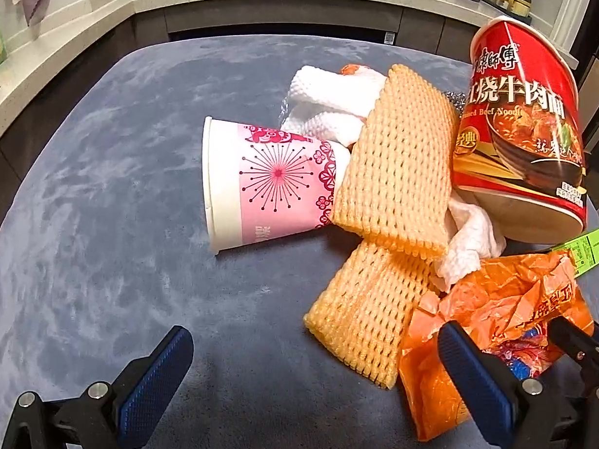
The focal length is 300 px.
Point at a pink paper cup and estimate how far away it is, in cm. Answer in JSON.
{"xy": [269, 183], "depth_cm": 15.3}
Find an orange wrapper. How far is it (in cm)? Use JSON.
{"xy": [505, 304], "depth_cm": 13.6}
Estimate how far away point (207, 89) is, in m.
0.29
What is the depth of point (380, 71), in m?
0.34
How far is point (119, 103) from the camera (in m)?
0.28
